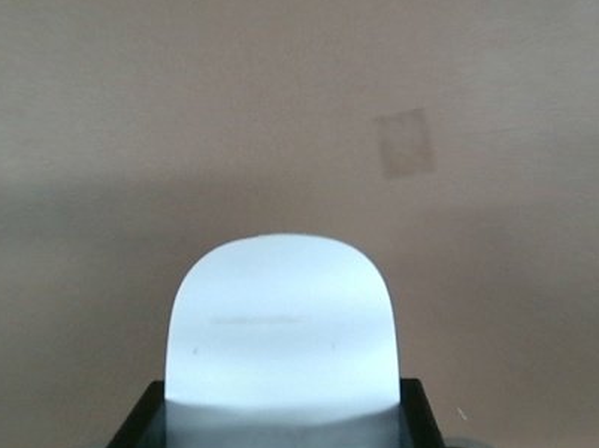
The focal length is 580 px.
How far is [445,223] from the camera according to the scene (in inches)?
10.52

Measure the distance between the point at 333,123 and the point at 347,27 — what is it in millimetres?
43

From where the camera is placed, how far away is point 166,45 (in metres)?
0.263

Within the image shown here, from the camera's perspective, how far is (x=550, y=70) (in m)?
0.252

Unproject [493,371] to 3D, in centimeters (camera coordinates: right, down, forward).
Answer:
(9.3, 7.0, 27.8)

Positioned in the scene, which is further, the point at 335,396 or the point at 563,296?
the point at 563,296

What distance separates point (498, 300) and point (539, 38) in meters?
0.122

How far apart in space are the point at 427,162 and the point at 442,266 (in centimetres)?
5.0

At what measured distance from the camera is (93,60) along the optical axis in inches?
10.51

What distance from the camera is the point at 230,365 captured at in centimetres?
15.0

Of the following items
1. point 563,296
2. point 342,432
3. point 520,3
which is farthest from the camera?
point 563,296

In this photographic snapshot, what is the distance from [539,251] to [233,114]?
156 millimetres

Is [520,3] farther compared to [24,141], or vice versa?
[24,141]

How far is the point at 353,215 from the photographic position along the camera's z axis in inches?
10.63

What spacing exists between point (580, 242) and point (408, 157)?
0.089 meters

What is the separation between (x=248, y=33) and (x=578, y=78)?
0.494ft

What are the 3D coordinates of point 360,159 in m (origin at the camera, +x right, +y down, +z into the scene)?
(0.028, -0.030, 0.265)

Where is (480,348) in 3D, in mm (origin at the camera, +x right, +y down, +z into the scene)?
(86, 59, 276)

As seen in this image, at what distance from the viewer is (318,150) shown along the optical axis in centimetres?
26.6

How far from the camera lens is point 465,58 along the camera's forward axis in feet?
0.833

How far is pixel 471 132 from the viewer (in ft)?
0.850

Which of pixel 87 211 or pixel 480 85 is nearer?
pixel 480 85

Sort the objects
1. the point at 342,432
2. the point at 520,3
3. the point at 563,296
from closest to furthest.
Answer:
the point at 342,432 < the point at 520,3 < the point at 563,296
